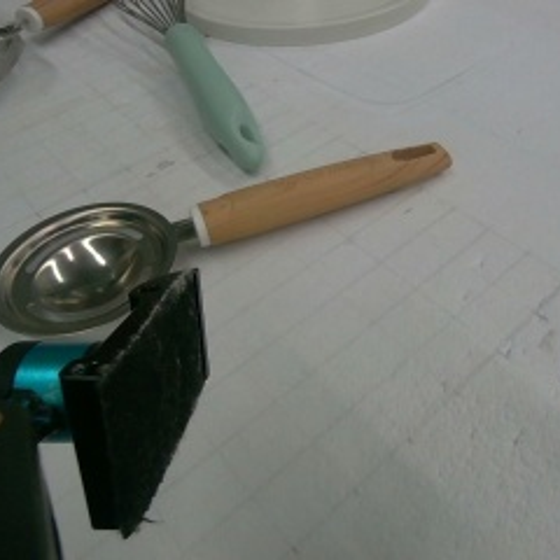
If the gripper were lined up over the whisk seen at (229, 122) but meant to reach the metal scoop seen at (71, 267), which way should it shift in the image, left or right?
left
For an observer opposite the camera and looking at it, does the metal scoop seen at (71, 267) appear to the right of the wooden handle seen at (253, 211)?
yes
